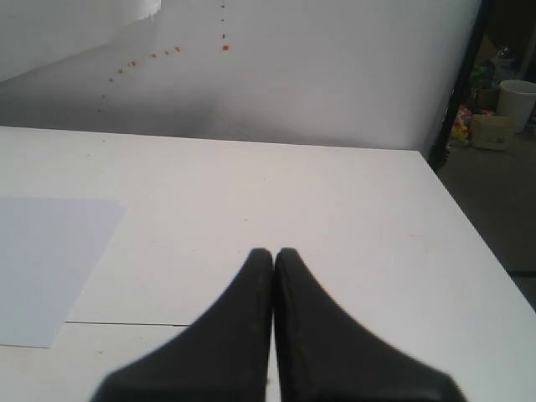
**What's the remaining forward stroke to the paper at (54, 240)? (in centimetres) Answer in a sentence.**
The forward offset of the paper at (54, 240) from the gripper's fingertips along the tool axis is 30.7 cm.

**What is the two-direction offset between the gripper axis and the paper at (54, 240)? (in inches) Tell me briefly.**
Shift 9.1 in to the left and 5.6 in down.

